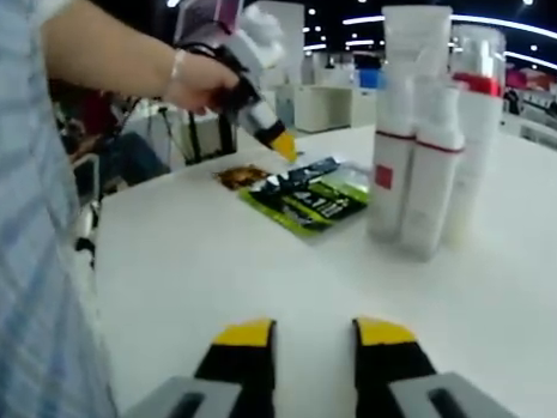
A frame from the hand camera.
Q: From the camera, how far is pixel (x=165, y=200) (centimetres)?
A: Depth: 27.6 centimetres.
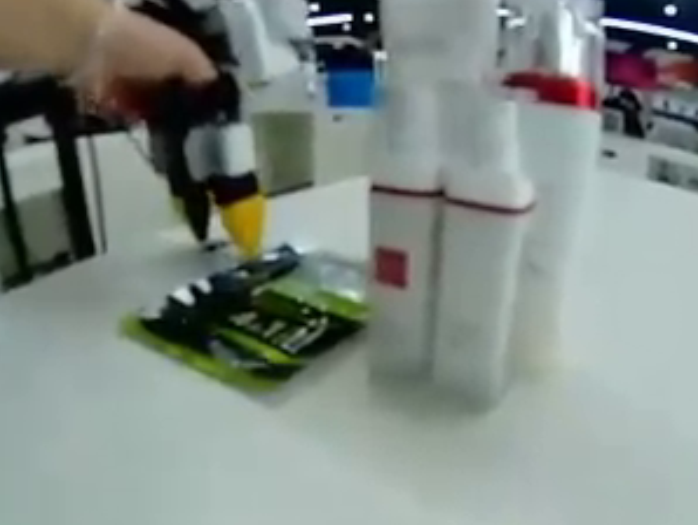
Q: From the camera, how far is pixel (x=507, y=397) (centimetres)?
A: Depth: 19.2 centimetres.
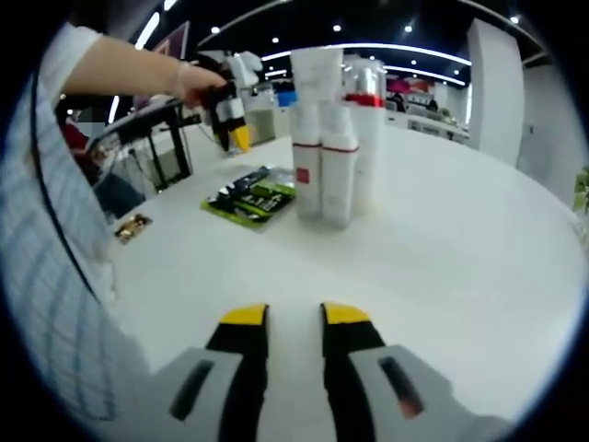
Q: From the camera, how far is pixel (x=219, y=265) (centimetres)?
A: Depth: 16.0 centimetres.
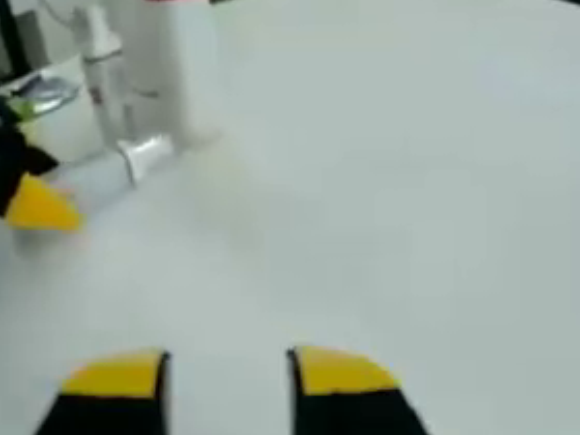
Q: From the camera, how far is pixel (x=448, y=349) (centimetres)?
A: Depth: 19.0 centimetres.
